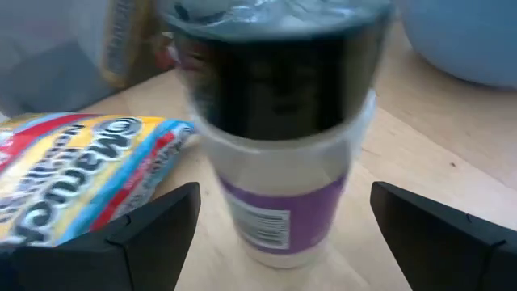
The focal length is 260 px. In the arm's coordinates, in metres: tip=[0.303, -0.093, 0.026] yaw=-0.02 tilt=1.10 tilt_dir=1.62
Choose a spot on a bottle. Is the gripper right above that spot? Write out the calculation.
Bottle: at (282, 222)
Going straight down, the gripper lands at: (288, 224)
Offset right in the image: about -0.002 m
Offset up in the image: about -0.023 m
Image right, in the arm's axes = (cos(yaw), sin(yaw)) = (cos(-0.02), sin(-0.02)) = (1.000, -0.020)
Image up, in the arm's axes = (-sin(yaw), cos(yaw)) = (0.020, 1.000)
Move = offset right * image right + offset up * image up = -0.002 * (1.000, -0.020) + (-0.023) * (0.020, 1.000) = (-0.002, -0.023) m
Goal = tip + move = (0.303, -0.093) + (-0.002, -0.023) = (0.301, -0.116) m
Distance to move = sqrt((-0.002)^2 + (-0.023)^2) = 0.023 m
Lined up (within 0.02 m)? 0.023 >= 0.02, so no
